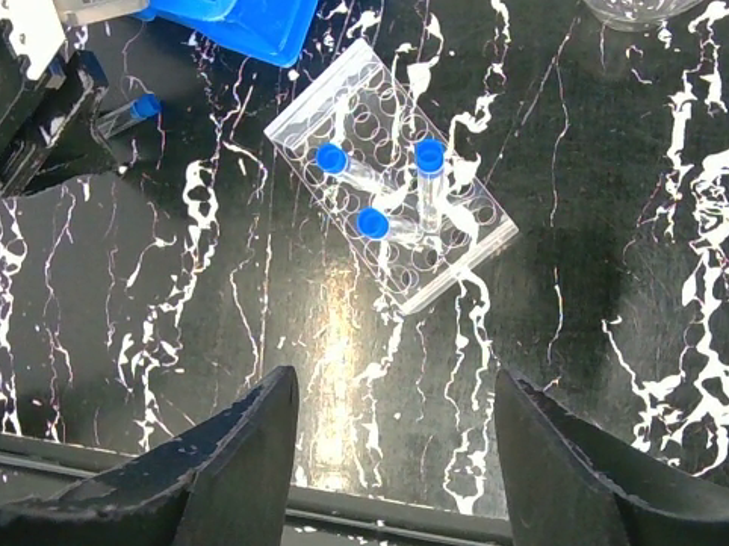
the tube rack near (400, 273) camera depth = 353 millimeters
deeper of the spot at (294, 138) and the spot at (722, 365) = The spot at (294, 138)
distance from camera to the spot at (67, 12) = 275 millimeters
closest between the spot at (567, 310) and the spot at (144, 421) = The spot at (567, 310)
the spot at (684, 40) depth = 305 millimeters
